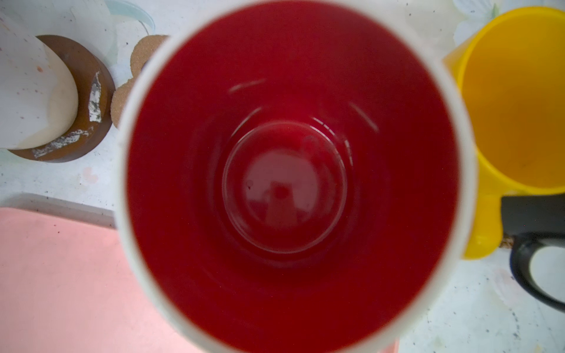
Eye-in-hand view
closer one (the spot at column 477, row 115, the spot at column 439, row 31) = spot at column 477, row 115
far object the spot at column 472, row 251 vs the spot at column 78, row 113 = spot at column 78, row 113
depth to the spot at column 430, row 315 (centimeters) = 19
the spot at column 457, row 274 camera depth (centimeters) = 19
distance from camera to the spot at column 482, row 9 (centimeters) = 21
